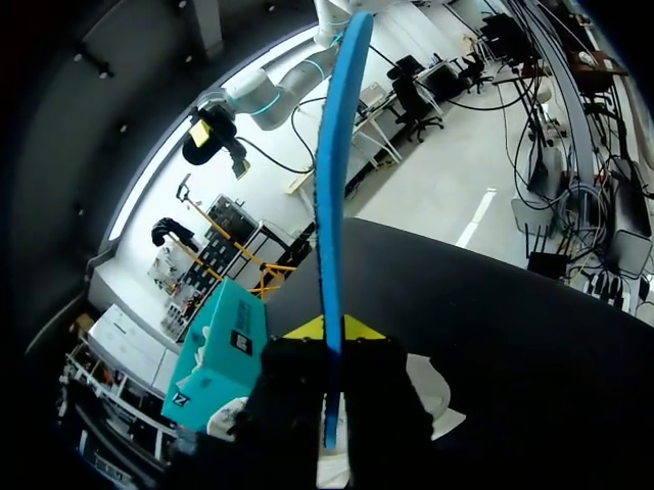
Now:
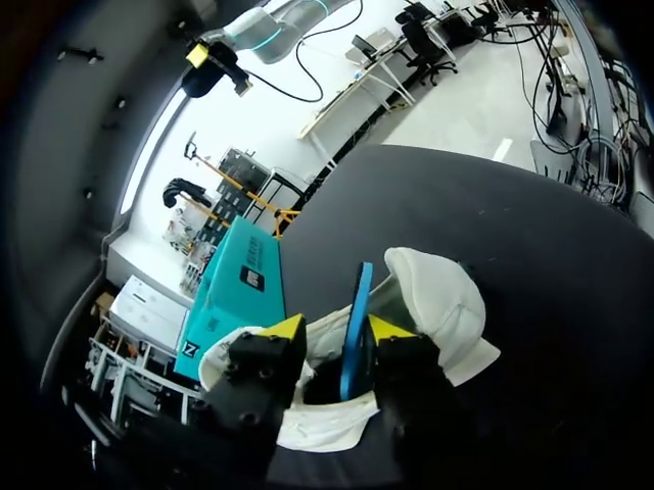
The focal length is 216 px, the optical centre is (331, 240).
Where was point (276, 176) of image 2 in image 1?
[263, 228]
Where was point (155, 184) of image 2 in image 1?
[146, 217]
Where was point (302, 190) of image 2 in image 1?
[288, 244]
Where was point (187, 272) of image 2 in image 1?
[169, 311]
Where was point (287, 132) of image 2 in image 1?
[276, 185]
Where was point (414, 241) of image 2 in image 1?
[388, 325]
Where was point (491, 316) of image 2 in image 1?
[450, 393]
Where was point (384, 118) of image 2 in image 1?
[371, 176]
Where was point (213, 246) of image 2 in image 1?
[196, 290]
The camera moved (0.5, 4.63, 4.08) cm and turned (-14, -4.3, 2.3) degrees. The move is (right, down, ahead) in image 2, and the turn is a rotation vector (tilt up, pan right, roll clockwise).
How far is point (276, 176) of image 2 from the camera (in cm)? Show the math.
Match in image 1: (263, 228)
Lens distortion: small
With the camera's turn undone = (263, 228) rotated by (14, 4.3, -2.3) degrees = (276, 177)
Disparity in y = 177 − 176 = 1 px, too small to triangulate
Depth ≈ 264.7 cm
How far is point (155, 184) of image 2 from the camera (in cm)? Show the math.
Match in image 1: (146, 217)
Lens distortion: too large to triangulate
Depth ≈ 235.2 cm
